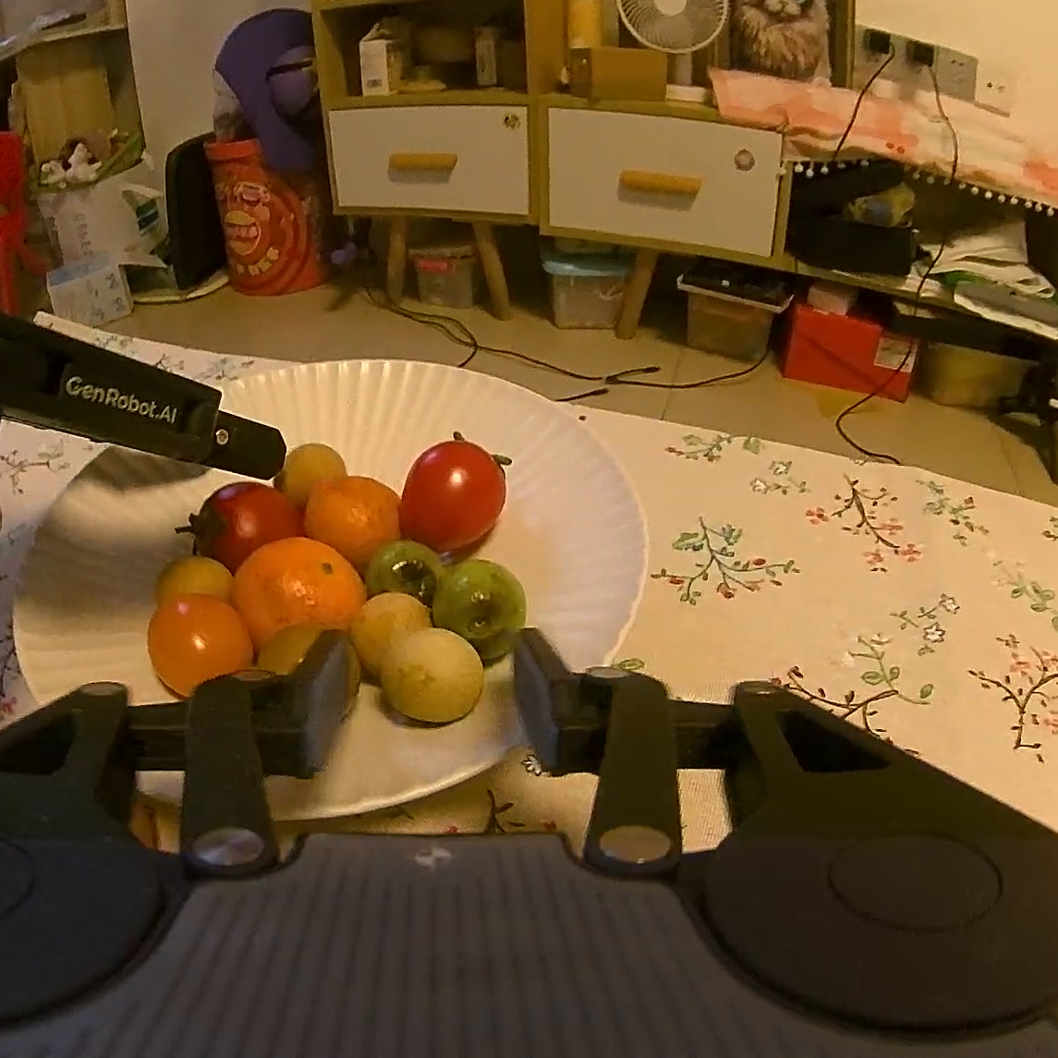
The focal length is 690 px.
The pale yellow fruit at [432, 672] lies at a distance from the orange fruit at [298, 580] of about 2 in.
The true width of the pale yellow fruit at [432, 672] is 1 in.
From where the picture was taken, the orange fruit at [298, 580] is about 8 in away.
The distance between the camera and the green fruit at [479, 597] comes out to 7 in.
